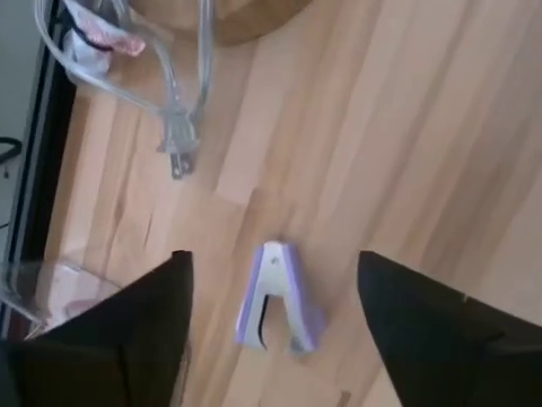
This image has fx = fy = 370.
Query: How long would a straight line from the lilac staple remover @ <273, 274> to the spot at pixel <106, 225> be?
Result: 13.4 centimeters.
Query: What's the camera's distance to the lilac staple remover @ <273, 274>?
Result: 19.0 centimeters.
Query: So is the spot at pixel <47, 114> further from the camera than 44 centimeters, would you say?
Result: No.
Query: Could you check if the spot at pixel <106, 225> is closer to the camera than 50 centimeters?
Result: Yes.
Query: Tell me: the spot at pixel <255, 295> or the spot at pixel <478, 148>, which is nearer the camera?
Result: The spot at pixel <478, 148>.
